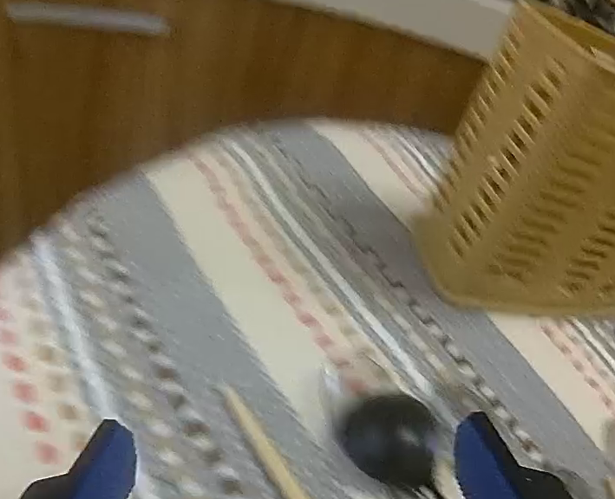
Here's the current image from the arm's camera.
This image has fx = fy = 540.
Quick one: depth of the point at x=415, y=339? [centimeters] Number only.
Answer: 24.6
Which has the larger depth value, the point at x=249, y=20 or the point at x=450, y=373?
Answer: point at x=249, y=20
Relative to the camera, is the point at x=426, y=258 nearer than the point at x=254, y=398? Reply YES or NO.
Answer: NO
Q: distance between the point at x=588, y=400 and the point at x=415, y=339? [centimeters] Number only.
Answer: 10.4
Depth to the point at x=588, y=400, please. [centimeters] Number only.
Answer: 24.7
